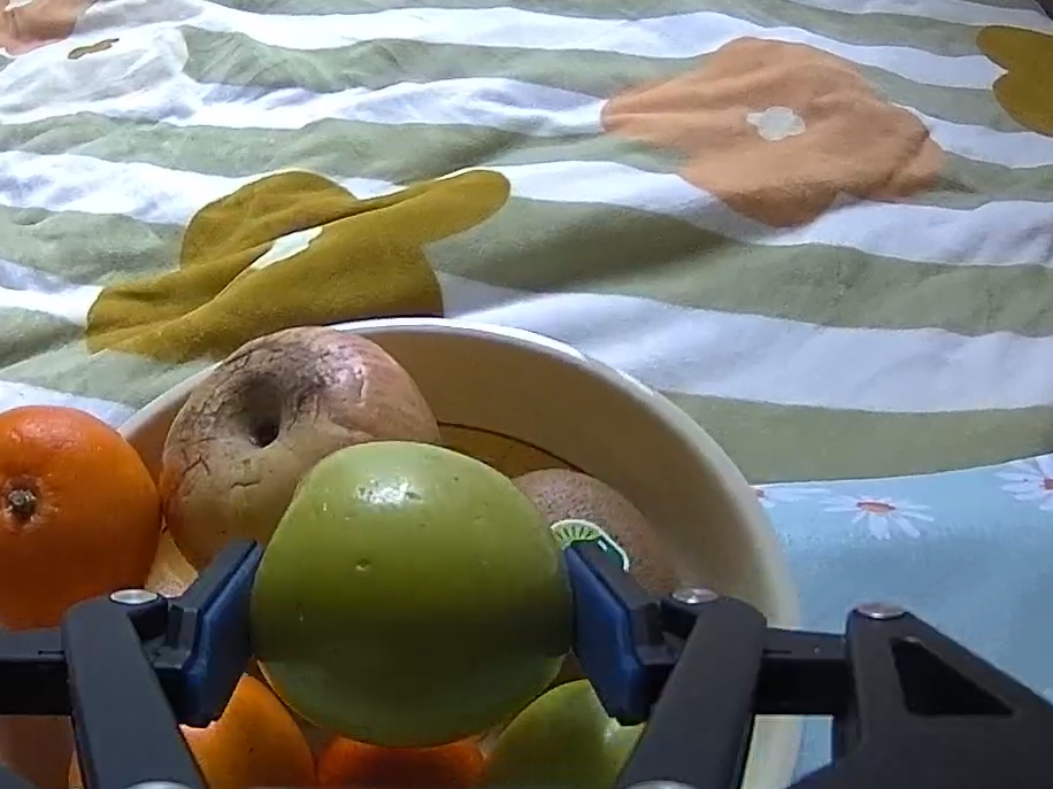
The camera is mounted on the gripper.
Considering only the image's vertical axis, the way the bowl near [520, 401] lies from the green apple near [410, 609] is up.
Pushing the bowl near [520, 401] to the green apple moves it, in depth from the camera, closer
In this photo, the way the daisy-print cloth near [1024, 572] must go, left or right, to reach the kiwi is left.
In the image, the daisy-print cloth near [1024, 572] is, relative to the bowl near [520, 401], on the right.
